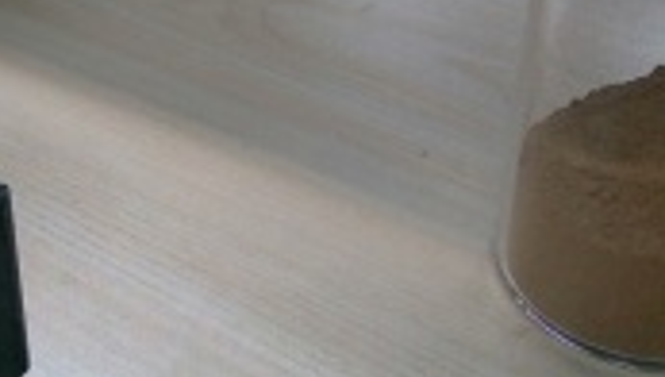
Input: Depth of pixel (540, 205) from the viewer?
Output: Approx. 15.9 cm.
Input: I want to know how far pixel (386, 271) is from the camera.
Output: Approx. 18.6 cm.
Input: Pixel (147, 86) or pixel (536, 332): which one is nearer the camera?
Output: Pixel (536, 332).
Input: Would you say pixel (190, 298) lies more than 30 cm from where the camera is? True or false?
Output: False.
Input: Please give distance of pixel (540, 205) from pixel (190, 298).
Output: Approx. 7.6 cm.
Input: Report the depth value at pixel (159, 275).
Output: Approx. 18.6 cm.
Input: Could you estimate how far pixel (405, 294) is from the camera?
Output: Approx. 18.1 cm.
